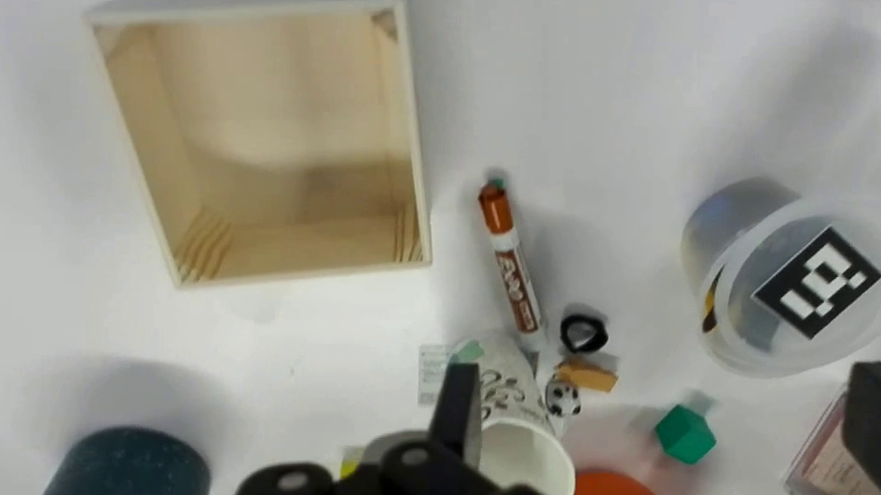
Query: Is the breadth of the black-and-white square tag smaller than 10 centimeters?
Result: Yes
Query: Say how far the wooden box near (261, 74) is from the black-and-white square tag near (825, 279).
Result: 33.5 centimeters or so.
